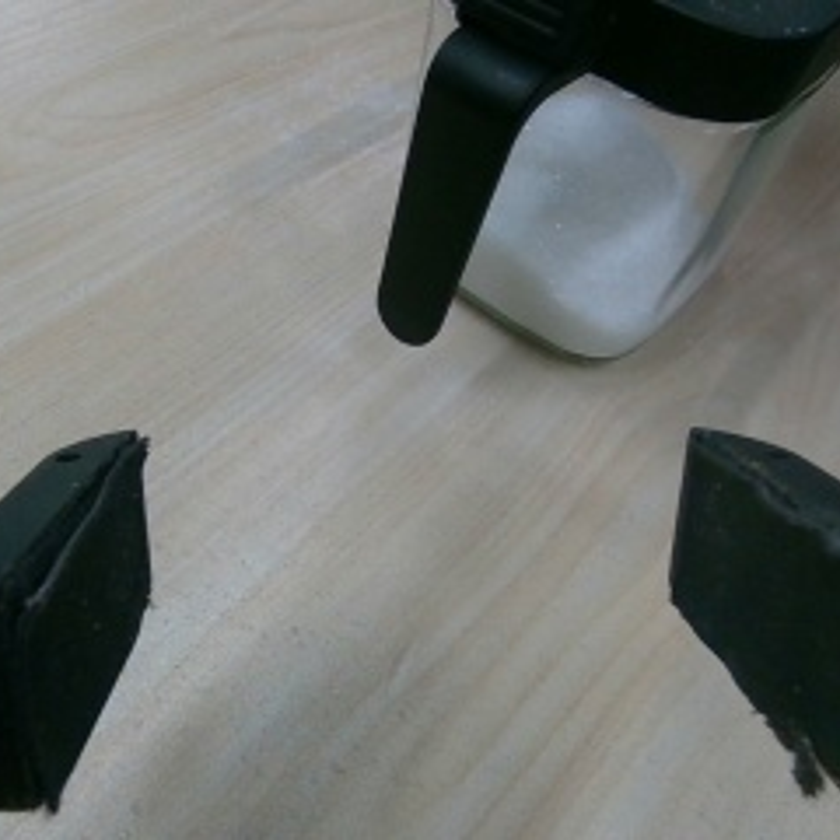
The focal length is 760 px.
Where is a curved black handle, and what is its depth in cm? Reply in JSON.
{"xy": [491, 82], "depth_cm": 12.0}
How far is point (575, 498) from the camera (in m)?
0.161
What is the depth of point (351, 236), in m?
0.204
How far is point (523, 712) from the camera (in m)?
0.133
